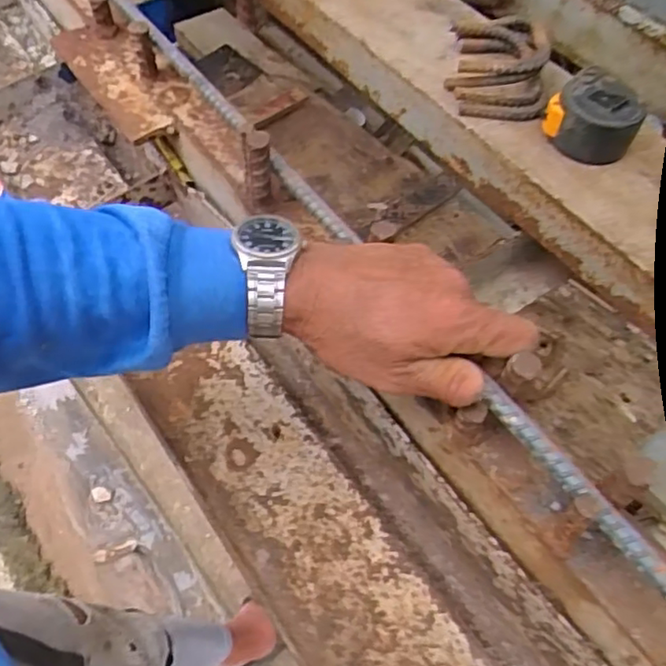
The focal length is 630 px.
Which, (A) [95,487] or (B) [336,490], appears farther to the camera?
(A) [95,487]

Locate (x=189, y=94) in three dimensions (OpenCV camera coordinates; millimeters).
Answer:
(-122, -203, 538)

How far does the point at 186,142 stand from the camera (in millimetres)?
525

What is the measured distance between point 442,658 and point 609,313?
79.9 centimetres

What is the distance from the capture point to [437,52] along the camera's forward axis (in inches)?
23.52

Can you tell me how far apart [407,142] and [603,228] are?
972 mm

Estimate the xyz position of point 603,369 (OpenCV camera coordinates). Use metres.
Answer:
(0.429, 0.058, 1.004)

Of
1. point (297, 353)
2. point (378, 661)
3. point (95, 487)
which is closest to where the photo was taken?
point (378, 661)

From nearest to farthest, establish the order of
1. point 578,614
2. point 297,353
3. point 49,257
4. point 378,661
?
point 49,257
point 578,614
point 378,661
point 297,353

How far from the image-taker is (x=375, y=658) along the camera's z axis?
390 millimetres

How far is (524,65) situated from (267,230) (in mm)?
321

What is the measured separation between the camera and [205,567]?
1.24 m

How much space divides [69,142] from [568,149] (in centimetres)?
46.8

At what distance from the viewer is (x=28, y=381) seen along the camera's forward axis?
0.36 metres

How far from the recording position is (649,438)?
94.0 centimetres

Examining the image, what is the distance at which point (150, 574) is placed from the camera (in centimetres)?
135.1

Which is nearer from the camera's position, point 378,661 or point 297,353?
point 378,661

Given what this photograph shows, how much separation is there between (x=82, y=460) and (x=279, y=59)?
1038mm

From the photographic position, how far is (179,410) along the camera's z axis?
1.579 ft

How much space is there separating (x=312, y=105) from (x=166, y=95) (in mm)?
825

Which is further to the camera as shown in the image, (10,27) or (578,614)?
(10,27)

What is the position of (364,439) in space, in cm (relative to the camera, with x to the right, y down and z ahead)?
(2.4, 8.2, 48.6)

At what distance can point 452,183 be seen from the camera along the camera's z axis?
3.890ft
